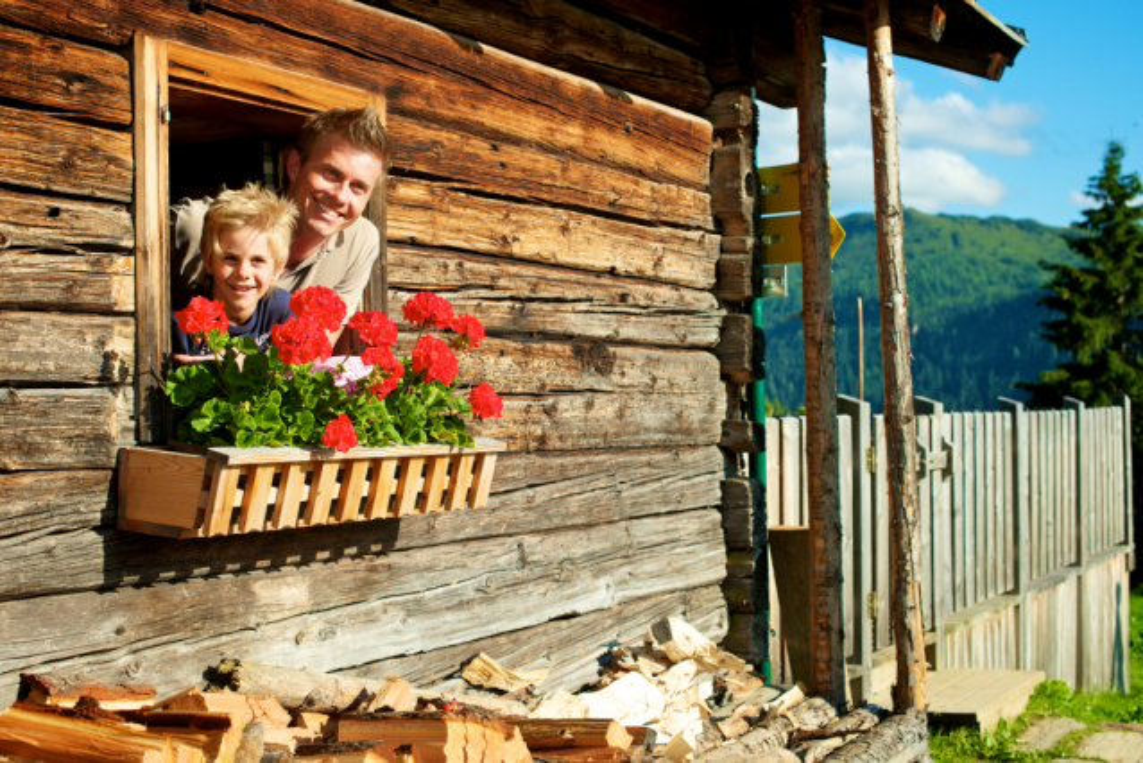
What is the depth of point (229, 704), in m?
2.885
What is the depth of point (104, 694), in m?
2.674
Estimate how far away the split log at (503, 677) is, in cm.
388.9
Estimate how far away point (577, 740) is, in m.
3.373
